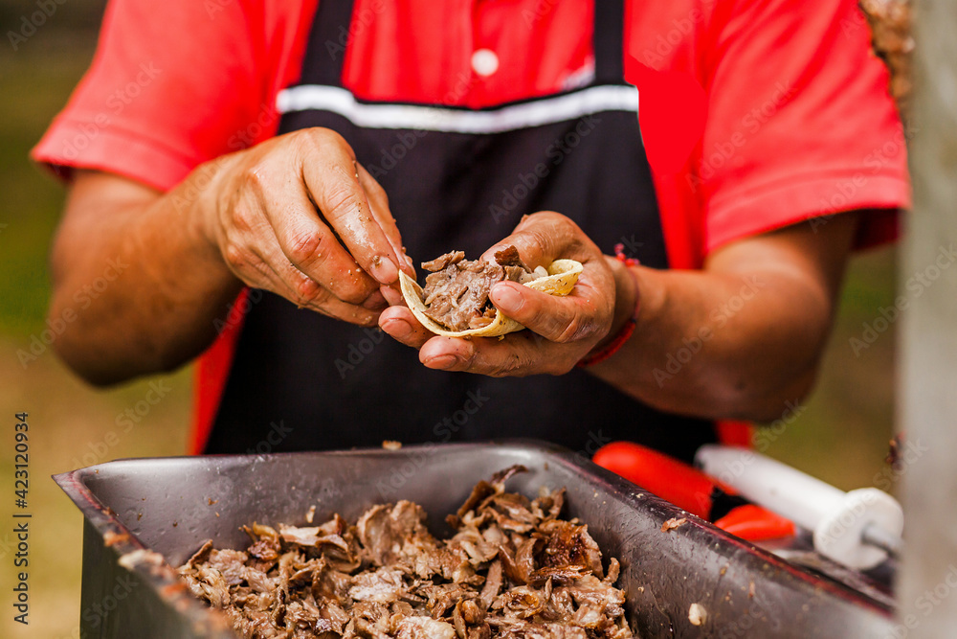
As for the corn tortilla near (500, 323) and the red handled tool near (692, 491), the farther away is the red handled tool.
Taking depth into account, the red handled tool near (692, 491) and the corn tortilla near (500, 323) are 199 mm apart.
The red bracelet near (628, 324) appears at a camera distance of 704 mm.
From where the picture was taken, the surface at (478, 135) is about 824 mm away.
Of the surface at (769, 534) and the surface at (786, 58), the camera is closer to the surface at (769, 534).
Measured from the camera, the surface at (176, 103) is 802 mm away.
